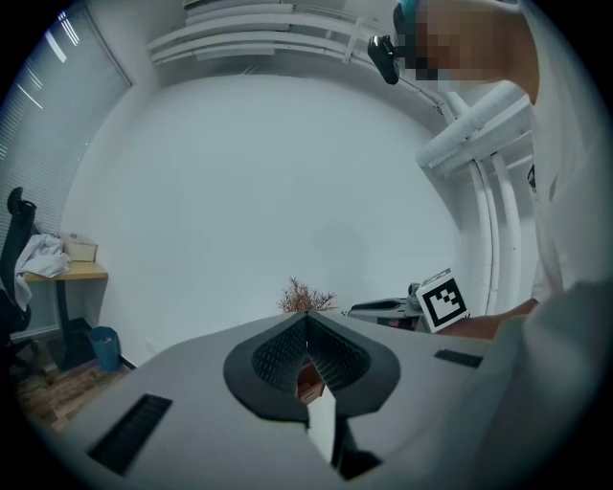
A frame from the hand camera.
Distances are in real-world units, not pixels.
How far is the spot at (315, 149) away from the spot at (227, 290)?
=> ~35.0 inches
How far away does the spot at (403, 285) sit from the point where this was shot?
=> ~29.0 inches
How far off is the spot at (403, 285) from the spot at (233, 317)?
=> ~36.7 inches
How far back from the lens is the spot at (315, 149)?
=> ~29.9 inches
The spot at (197, 215) and the spot at (255, 241): distance?
=> ~13.3 inches
